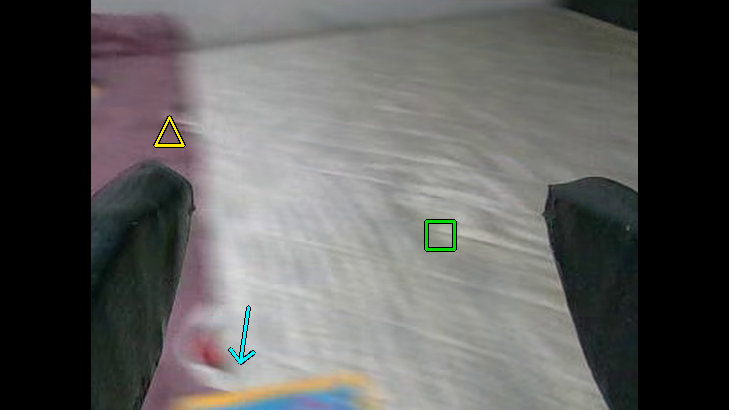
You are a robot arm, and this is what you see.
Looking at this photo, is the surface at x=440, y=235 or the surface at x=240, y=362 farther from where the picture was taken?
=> The surface at x=440, y=235 sits farther back.
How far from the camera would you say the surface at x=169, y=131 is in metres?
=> I'd estimate 0.96 meters.
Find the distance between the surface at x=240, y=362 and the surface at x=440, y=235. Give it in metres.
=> That's roughly 0.32 meters.
